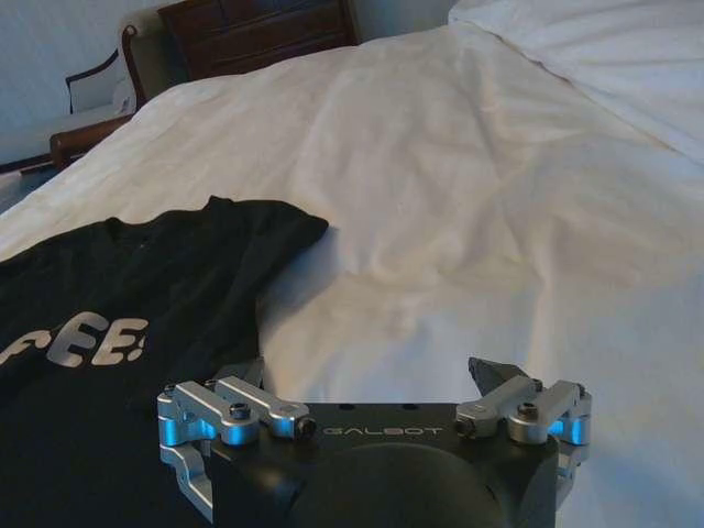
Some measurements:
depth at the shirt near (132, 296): 0.44 meters
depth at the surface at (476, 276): 0.34 meters
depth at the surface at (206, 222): 0.53 meters
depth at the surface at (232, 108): 1.00 meters
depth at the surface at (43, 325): 0.45 meters
